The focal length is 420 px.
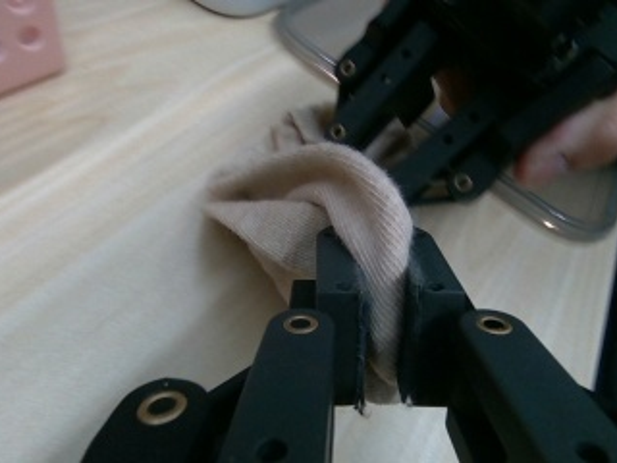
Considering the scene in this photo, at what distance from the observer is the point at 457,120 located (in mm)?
148

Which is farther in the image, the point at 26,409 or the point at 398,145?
the point at 398,145

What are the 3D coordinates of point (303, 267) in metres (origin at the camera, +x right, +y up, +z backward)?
(-0.001, -0.010, -0.115)

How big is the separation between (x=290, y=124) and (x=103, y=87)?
0.09 meters

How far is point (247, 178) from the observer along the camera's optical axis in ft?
0.51

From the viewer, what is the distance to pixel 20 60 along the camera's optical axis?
17.3 cm

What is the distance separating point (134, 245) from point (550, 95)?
0.504 ft

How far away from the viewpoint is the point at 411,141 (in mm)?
227

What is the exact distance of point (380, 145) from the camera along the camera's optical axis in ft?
0.71

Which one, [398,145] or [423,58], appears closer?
[423,58]

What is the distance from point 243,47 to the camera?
23.9 cm

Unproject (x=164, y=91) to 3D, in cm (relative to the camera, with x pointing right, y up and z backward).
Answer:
(-6.9, 6.7, -20.5)

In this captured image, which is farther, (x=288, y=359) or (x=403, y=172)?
(x=403, y=172)

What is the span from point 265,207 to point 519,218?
15.4 centimetres

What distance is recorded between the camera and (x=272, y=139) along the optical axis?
0.20 meters

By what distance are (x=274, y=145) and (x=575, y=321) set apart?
165 mm

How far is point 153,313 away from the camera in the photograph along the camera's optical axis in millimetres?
146

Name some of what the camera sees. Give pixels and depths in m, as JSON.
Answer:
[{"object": "beige knitted cloth", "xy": [311, 197], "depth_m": 0.125}]
